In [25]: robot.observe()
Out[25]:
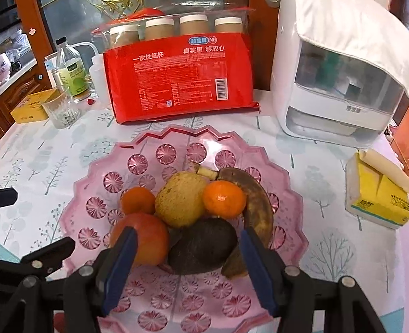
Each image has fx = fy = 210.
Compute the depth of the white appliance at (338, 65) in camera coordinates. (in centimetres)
about 24.8 centimeters

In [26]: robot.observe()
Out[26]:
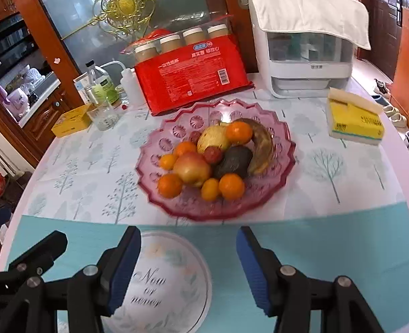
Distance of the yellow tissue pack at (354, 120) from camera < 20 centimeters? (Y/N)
N

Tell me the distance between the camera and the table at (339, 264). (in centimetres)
about 23.9 centimeters

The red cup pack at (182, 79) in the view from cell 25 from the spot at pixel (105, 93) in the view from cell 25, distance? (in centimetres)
about 22.8 centimeters

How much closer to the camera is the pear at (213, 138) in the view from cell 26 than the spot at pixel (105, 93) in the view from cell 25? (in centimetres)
8.4 centimeters

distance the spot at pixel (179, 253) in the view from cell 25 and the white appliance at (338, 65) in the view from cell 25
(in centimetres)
about 35.4 centimeters

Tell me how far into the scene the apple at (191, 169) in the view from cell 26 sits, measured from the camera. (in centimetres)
about 33.3 centimeters

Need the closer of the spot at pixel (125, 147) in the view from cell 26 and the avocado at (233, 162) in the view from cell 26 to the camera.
the avocado at (233, 162) in the view from cell 26

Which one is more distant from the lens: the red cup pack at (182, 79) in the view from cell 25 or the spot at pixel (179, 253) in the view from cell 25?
the red cup pack at (182, 79) in the view from cell 25

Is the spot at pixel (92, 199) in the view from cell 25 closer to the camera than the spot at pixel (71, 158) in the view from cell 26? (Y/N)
Y

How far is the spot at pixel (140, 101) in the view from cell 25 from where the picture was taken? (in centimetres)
about 35.9 centimeters

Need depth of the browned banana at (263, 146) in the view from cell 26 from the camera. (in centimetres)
about 32.9 centimeters

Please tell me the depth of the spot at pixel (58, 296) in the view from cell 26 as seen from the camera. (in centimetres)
about 5.4 centimeters

